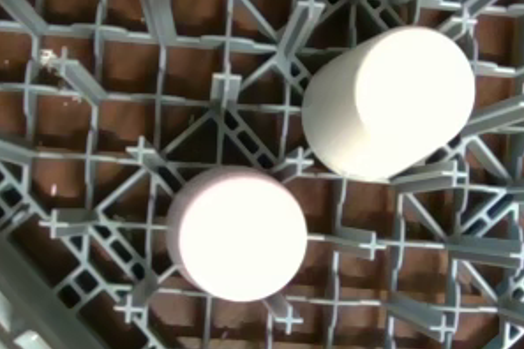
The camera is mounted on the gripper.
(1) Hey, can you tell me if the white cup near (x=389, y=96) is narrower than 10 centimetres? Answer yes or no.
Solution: Yes.
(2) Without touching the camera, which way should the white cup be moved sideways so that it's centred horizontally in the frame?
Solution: Left.
